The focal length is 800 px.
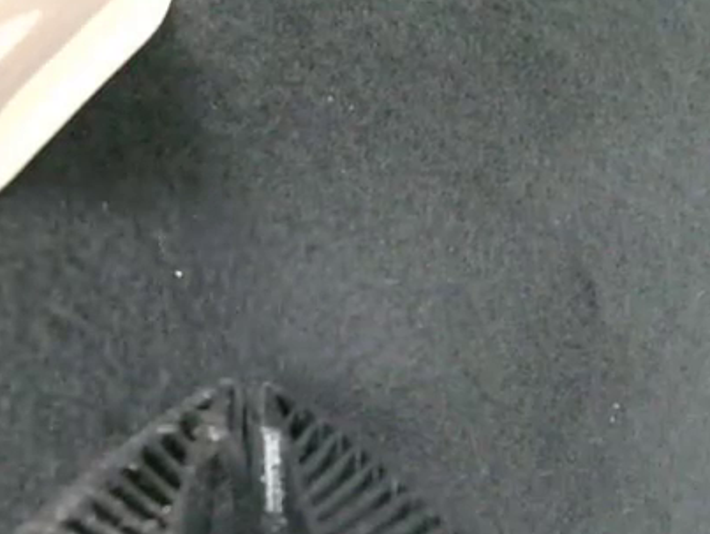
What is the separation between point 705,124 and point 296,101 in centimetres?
10.0

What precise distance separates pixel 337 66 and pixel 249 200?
3.3 cm

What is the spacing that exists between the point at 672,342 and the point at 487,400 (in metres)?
0.05

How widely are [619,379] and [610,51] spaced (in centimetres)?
7.3

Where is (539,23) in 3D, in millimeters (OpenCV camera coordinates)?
(40, -53, 179)

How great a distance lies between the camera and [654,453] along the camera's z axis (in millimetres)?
175

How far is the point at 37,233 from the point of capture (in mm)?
133

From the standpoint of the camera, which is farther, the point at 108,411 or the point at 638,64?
the point at 638,64

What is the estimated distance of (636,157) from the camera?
0.605 feet

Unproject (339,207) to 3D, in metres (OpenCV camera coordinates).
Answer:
(-0.003, -0.012, 0.155)

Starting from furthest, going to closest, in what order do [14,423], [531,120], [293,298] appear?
[531,120] → [293,298] → [14,423]

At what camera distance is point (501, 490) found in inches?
6.29

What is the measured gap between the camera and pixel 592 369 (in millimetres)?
172

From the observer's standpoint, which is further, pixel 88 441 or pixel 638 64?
pixel 638 64

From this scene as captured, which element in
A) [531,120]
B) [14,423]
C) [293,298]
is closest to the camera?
[14,423]

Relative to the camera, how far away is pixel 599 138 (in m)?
0.18

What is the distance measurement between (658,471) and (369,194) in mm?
87

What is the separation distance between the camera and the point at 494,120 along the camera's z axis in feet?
0.56

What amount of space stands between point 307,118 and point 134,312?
0.05m

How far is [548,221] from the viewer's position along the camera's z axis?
0.17 m

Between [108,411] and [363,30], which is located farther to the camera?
[363,30]

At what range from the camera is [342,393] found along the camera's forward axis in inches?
5.89

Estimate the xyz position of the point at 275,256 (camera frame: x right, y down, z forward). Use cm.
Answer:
(-1.5, -0.2, 14.8)
